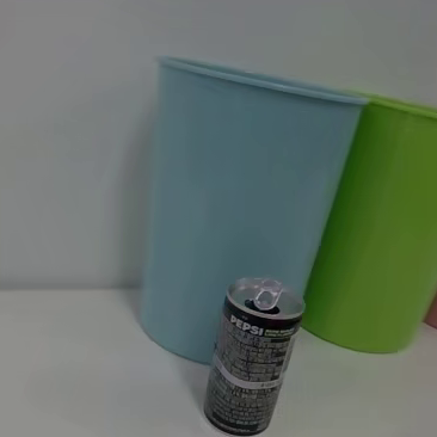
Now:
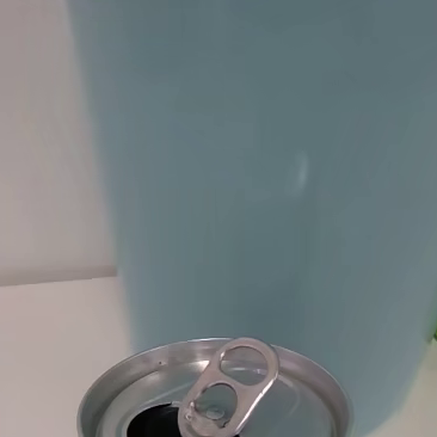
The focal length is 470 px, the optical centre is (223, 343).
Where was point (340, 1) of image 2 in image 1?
[271, 178]
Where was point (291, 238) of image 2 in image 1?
[248, 252]
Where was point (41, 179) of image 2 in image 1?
[86, 227]
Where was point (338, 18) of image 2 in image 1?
[270, 182]
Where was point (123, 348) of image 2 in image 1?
[134, 323]
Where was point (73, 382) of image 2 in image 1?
[112, 337]
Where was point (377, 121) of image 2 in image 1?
[280, 213]
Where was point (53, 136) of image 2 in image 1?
[100, 204]
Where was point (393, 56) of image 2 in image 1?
[285, 195]
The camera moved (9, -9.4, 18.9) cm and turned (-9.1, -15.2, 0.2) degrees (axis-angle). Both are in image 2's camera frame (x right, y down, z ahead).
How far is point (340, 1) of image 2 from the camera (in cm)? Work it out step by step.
In image 1: (271, 178)
Lens distortion: too large to triangulate
Depth by eye ≈ 9.7 cm
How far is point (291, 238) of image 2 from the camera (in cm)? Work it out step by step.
In image 1: (248, 252)
Lens distortion: small
Corrected for the turn = (248, 252) rotated by (9.1, 15.2, -0.2) degrees = (382, 163)
Parallax in x = 382 - 291 = 91 px
Pixels from centre = 382 - 223 = 159 px
Depth = (focal length * move right - pixels from centre * move ahead) / parallax = (470 * 9 - 159 * 18.9) / 91 = (4230 - 3005.1) / 91 = 1224.9 / 91 = 13.5 cm
